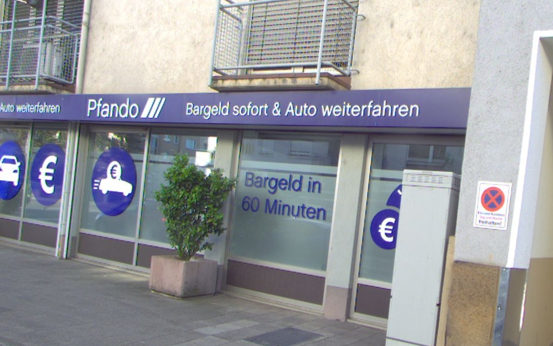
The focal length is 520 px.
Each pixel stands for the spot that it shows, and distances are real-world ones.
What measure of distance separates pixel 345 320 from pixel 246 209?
2.44 m

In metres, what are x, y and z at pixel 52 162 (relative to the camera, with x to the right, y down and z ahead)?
(-4.34, -0.15, 11.10)

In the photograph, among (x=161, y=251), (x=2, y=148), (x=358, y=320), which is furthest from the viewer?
(x=2, y=148)

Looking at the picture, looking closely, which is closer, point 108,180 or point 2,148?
point 108,180

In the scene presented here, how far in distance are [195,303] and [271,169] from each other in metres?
2.44

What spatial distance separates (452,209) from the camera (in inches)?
187

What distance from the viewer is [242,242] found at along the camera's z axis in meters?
8.31

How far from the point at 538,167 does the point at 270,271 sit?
4.25m

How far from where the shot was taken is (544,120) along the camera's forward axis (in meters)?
4.46

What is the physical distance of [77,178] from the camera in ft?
34.0

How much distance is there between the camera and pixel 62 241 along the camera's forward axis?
1027 centimetres

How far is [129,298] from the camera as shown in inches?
285

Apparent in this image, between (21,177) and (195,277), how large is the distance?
598cm

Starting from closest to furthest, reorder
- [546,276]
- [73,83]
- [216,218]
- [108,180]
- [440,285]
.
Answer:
1. [440,285]
2. [546,276]
3. [216,218]
4. [108,180]
5. [73,83]

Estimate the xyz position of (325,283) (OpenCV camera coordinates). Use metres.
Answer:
(0.67, 1.46, 7.02)

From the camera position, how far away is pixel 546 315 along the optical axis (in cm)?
605

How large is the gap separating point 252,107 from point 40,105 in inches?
194

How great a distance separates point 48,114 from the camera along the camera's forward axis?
10.3 metres

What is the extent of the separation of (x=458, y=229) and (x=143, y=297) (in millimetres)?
4479

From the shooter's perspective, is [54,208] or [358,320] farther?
[54,208]

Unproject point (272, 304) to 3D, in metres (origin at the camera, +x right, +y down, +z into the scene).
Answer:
(-0.06, 1.83, 7.44)

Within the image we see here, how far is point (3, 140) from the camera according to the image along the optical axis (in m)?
12.6

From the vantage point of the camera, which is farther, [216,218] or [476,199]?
[216,218]
